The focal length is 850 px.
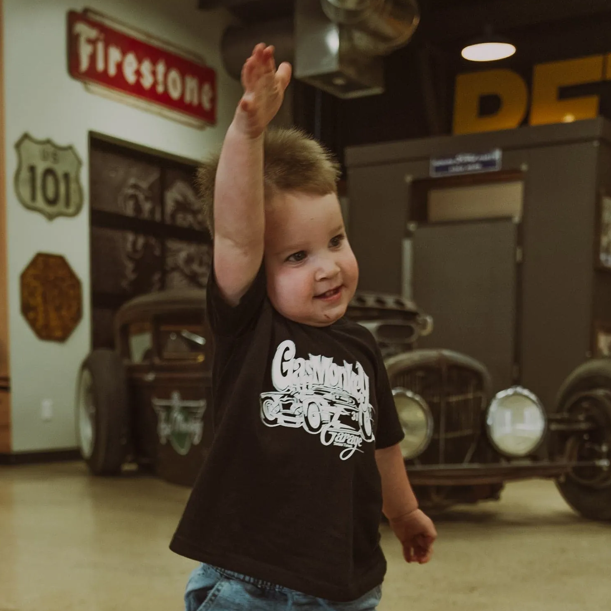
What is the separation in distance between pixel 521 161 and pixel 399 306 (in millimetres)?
2836

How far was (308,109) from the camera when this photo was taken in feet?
30.2

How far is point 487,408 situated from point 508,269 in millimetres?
2839

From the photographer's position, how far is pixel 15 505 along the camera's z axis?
4.32m

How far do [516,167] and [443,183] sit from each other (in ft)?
2.20

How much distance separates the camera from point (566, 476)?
3941 mm

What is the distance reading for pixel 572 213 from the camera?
6188 millimetres

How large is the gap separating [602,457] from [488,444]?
557 mm

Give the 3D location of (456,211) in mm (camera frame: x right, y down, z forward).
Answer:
(1215, -755, 6838)

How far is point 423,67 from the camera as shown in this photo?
9.08 meters

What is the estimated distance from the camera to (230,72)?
8.42 meters

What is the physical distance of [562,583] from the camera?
2770 millimetres

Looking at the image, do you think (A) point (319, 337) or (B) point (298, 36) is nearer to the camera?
(A) point (319, 337)

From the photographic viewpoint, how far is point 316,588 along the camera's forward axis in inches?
44.5

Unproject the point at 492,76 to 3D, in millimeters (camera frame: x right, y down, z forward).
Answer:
(2065, -2537, 9382)

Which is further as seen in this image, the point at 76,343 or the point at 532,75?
the point at 532,75

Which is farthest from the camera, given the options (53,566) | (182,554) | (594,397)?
(594,397)

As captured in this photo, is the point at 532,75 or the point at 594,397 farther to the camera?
the point at 532,75

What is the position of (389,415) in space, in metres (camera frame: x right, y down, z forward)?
(0.14, 0.18, 1.39)

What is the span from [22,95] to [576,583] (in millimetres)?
5433

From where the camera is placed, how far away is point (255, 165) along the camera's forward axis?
3.58 ft

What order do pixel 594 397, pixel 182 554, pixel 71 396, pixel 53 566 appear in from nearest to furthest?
pixel 182 554 < pixel 53 566 < pixel 594 397 < pixel 71 396

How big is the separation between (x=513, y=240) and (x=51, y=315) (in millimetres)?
3622
